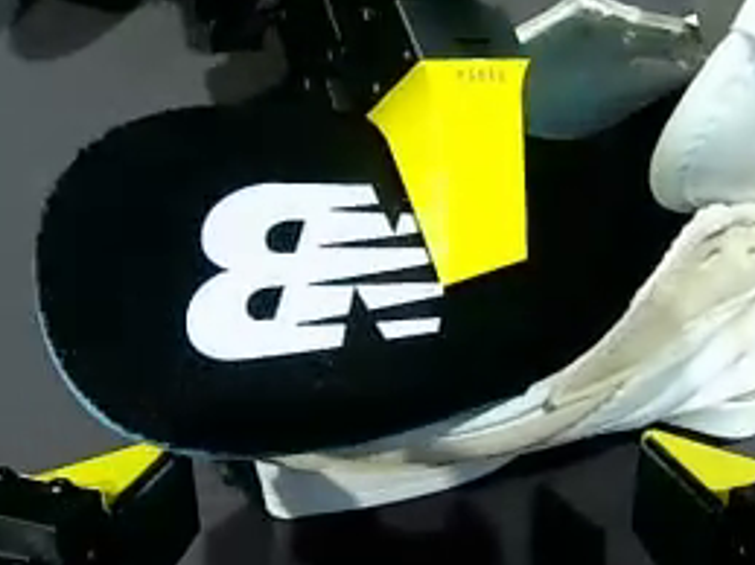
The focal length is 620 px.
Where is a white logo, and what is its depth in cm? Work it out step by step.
Position in the image: (339, 222)
Endpoints: (314, 184), (314, 350)
Span in pixels = 350 − 184 = 166 px
Physical span ≈ 2.8 cm
Distance = focal length × physical span ÷ span in pixels = 620 × 2.8 ÷ 166 = 10.5 cm
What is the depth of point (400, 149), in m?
0.111
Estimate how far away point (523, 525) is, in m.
0.179
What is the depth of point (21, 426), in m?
0.201
